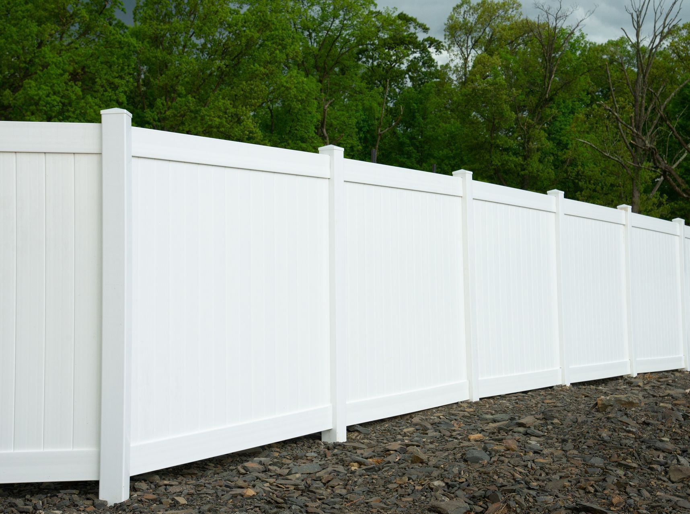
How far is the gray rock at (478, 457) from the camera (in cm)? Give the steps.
Opposite edges: (464, 456), (489, 456)
Real span ~ 16.2 cm
Span in pixels = 489 - 464 = 25 px
Focal length ~ 620 px
Depth = focal length * real span / span in pixels = 620 * 16.2 / 25 = 401.8 cm
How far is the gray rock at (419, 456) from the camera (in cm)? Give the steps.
Opposite edges: (410, 458), (427, 458)
Real span ~ 11.3 cm
Span in pixels = 427 - 410 = 17 px
Depth = focal length * real span / span in pixels = 620 * 11.3 / 17 = 412.1 cm
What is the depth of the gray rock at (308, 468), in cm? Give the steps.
Opposite edges: (290, 470), (321, 468)
Real span ~ 19.7 cm
Span in pixels = sqrt((321 - 290)**2 + (470 - 468)**2) = 31 px
Depth = focal length * real span / span in pixels = 620 * 19.7 / 31 = 394.0 cm
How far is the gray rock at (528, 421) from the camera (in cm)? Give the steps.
Opposite edges: (516, 424), (537, 419)
Real span ~ 17.2 cm
Span in pixels = sqrt((537 - 516)**2 + (424 - 419)**2) = 22 px
Depth = focal length * real span / span in pixels = 620 * 17.2 / 22 = 484.7 cm
